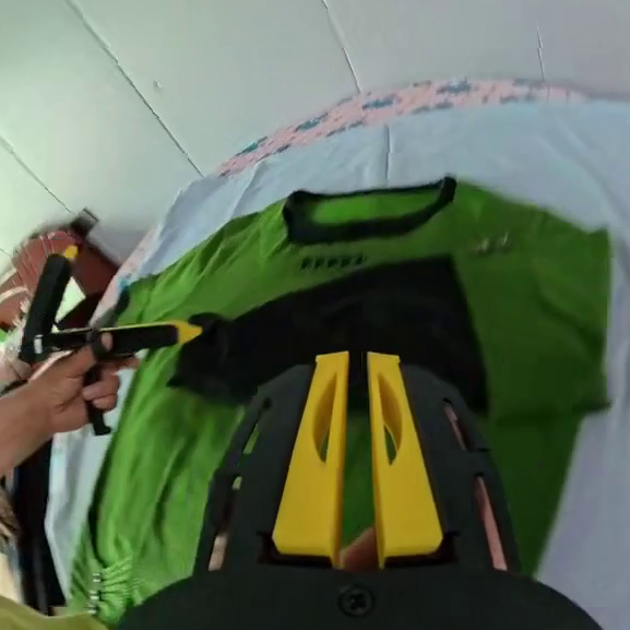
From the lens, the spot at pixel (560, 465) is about 13.0 cm away.
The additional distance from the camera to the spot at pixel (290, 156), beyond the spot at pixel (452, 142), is 20.0 cm.
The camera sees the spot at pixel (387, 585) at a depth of 3.8 cm.
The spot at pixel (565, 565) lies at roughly 9.7 cm from the camera.
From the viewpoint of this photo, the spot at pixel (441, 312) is 22.7 cm away.
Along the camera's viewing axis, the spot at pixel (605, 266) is 18.5 cm out.
